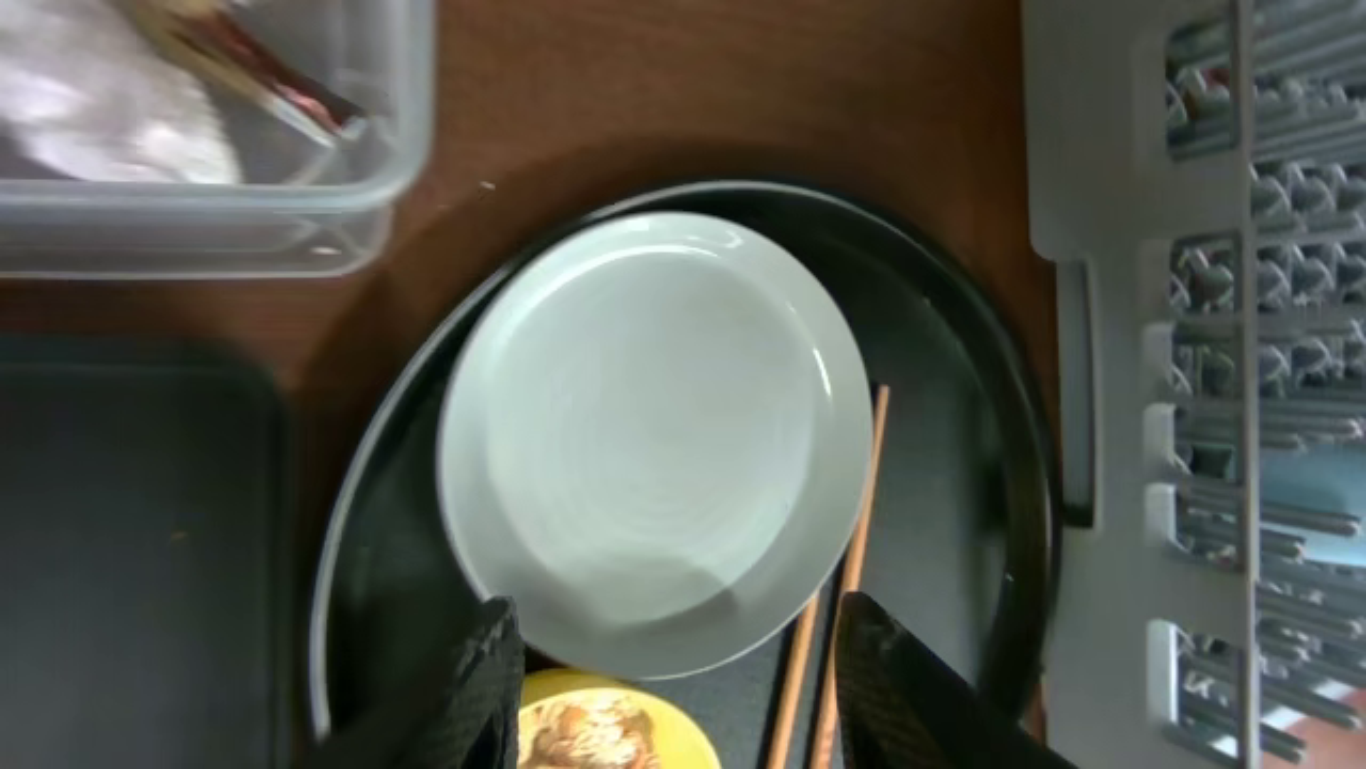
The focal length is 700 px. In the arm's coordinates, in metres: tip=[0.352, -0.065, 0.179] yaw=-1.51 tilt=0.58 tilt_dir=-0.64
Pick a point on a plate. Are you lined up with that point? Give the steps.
Plate: pixel (656, 438)
Where the gripper would land: (494, 463)
Error right in the picture ≈ 0.068 m
Error up in the picture ≈ 0.007 m
Picture right, in the arm's axes = (cos(yaw), sin(yaw)) = (cos(-1.51), sin(-1.51)) = (0.061, -0.998)
Picture up, in the arm's axes = (-sin(yaw), cos(yaw)) = (0.998, 0.061)
Move = error right * picture right + error up * picture up = 0.068 * (0.061, -0.998) + 0.007 * (0.998, 0.061) = (0.011, -0.067) m
New position = tip + move = (0.352, -0.065) + (0.011, -0.067) = (0.363, -0.132) m
Distance to move = sqrt(0.011^2 + (-0.067)^2) = 0.068 m
Lined up (within 0.02 m)? 0.068 >= 0.02, so no
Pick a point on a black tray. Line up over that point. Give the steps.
Black tray: pixel (961, 567)
Where the gripper would land: (494, 463)
Error right in the picture ≈ 0.247 m
Error up in the picture ≈ -0.068 m
Picture right, in the arm's axes = (cos(yaw), sin(yaw)) = (cos(-1.51), sin(-1.51)) = (0.061, -0.998)
Picture up, in the arm's axes = (-sin(yaw), cos(yaw)) = (0.998, 0.061)
Move = error right * picture right + error up * picture up = 0.247 * (0.061, -0.998) + (-0.068) * (0.998, 0.061) = (-0.053, -0.251) m
New position = tip + move = (0.352, -0.065) + (-0.053, -0.251) = (0.299, -0.316) m
Distance to move = sqrt((-0.053)^2 + (-0.251)^2) = 0.257 m
Lined up before the move (within 0.02 m)? 0.257 >= 0.02, so no
